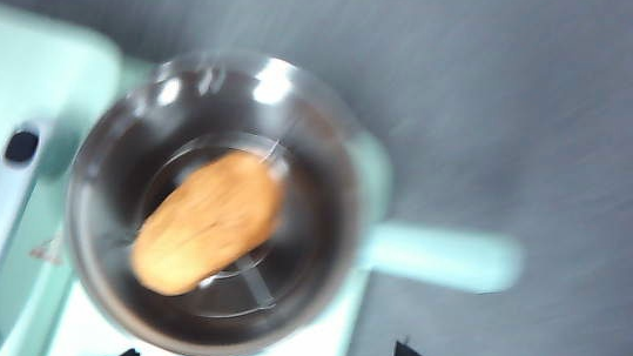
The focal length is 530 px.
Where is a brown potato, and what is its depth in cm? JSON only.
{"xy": [219, 215], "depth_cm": 26.5}
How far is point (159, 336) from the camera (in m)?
0.26
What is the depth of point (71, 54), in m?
0.32
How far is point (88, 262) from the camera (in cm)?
26.2
